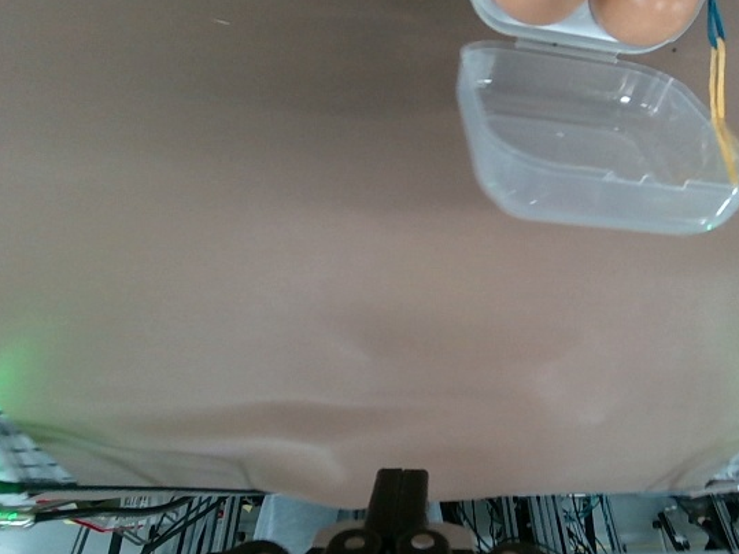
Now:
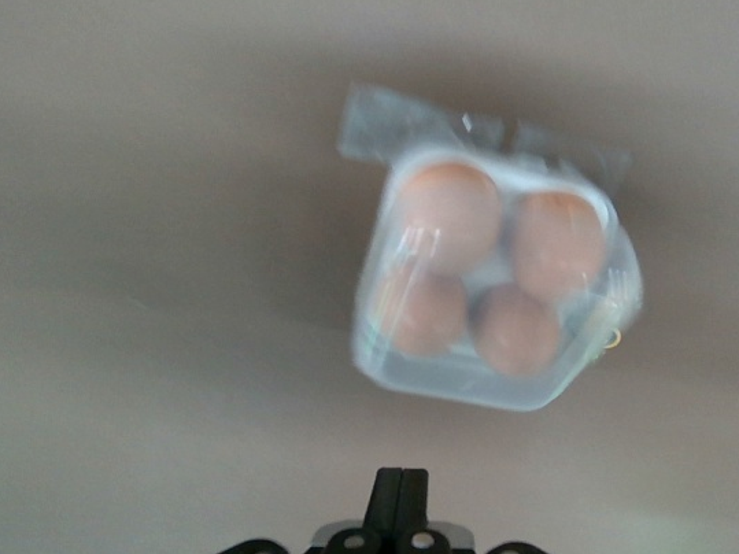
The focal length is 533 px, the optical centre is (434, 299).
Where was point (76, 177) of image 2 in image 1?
out of view
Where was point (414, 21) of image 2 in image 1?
out of view
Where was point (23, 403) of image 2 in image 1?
[130, 162]
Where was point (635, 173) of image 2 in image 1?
out of view
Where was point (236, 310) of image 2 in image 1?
[329, 21]
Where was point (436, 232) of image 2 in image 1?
out of view
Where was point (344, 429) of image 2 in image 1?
[448, 171]
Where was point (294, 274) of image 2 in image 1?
out of view
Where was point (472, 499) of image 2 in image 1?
[575, 249]
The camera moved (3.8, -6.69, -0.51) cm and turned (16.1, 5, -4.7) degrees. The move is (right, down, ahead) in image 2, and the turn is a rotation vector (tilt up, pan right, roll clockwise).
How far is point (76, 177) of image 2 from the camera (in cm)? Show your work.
In image 1: out of view, so can't triangulate
Estimated depth ≈ 22.4 cm
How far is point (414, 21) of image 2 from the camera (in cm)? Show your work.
In image 1: out of view, so can't triangulate
Estimated depth ≈ 20.2 cm
